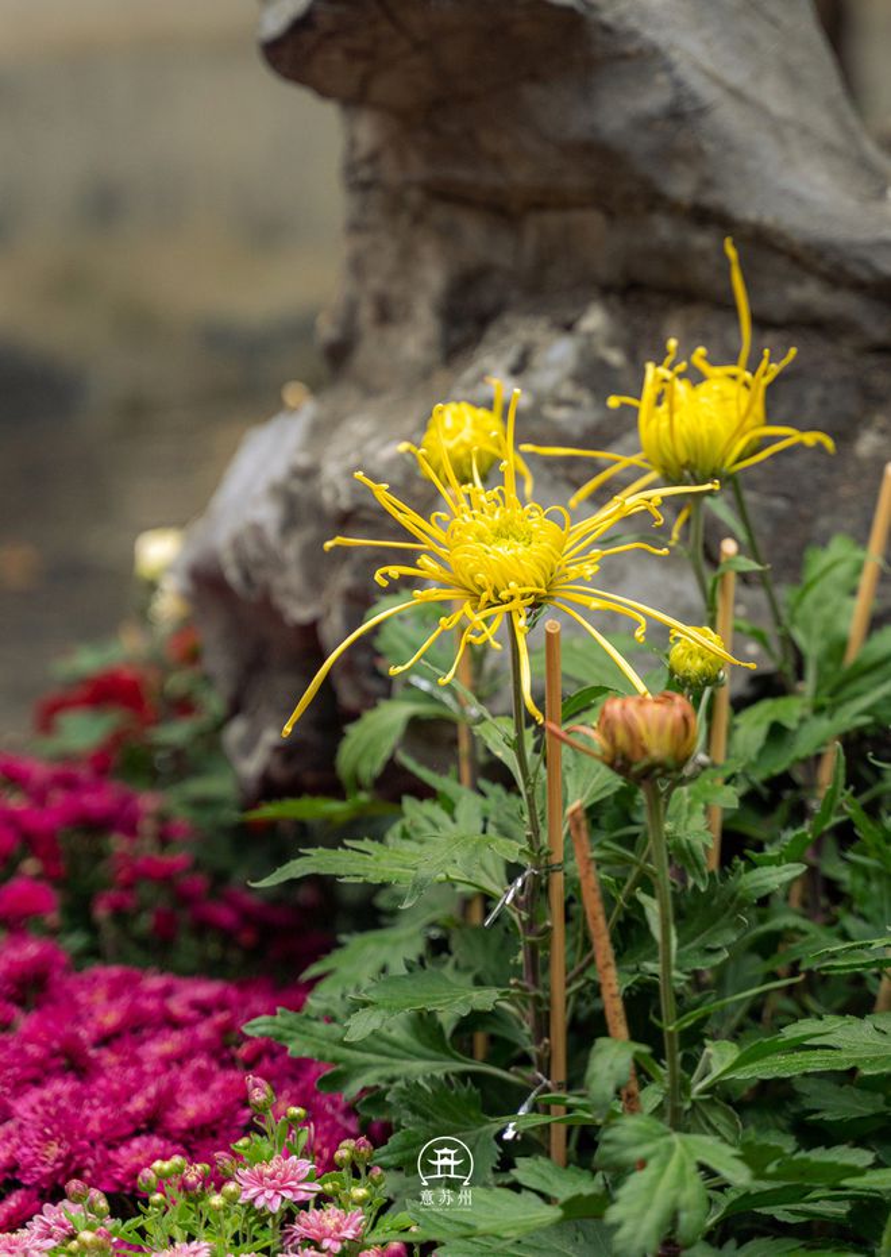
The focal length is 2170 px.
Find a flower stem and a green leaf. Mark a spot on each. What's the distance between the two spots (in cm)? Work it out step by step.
Flower stem: pixel (532, 883), depth ≈ 100.8 cm
Green leaf: pixel (369, 1055), depth ≈ 105.1 cm
Offset across the image ≈ 11.7 cm
Depth offset = 105.1 − 100.8 = 4.3 cm
Straight-line distance = √(offset across the image² + depth offset²) = √(11.7² + 4.3²) = 12.5 cm
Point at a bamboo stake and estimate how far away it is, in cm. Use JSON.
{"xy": [556, 883], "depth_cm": 101.2}
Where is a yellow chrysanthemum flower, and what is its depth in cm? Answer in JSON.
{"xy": [502, 565], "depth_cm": 93.2}
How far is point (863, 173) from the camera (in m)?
1.395
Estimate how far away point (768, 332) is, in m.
1.391
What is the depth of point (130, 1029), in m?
1.210
